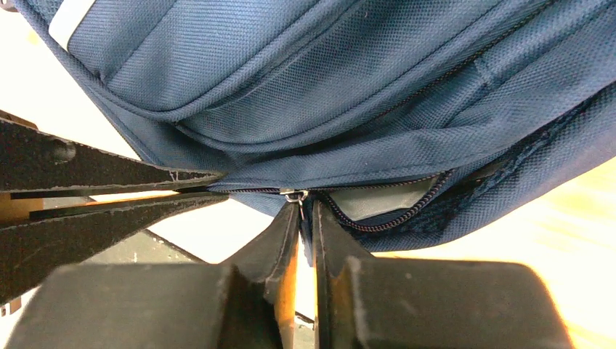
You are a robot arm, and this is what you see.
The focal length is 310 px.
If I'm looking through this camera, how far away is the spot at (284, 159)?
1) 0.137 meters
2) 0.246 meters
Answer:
1
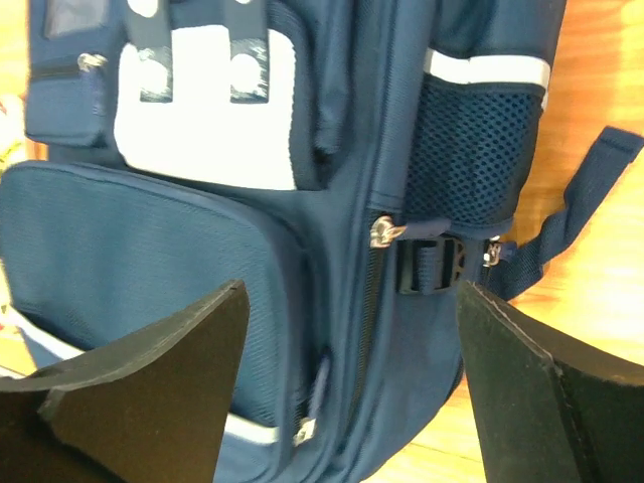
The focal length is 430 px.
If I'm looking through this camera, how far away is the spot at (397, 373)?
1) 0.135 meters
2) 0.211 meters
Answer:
2
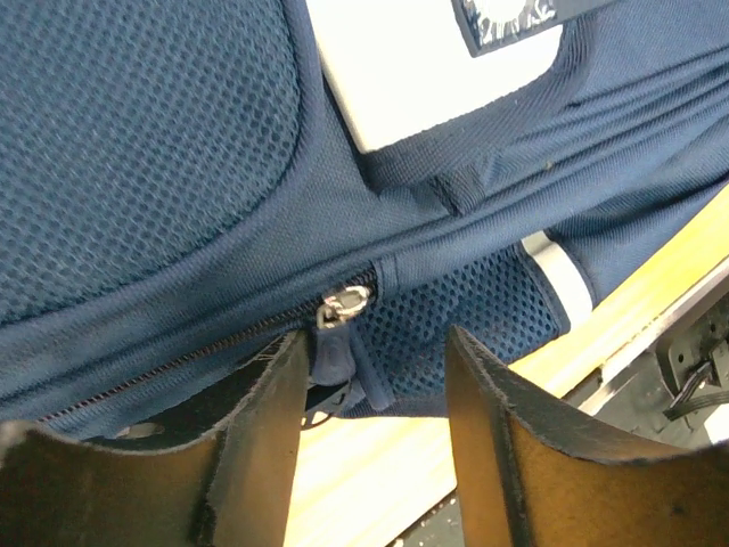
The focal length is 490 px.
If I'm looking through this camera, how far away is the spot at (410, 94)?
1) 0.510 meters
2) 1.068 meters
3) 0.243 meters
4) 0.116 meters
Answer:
4
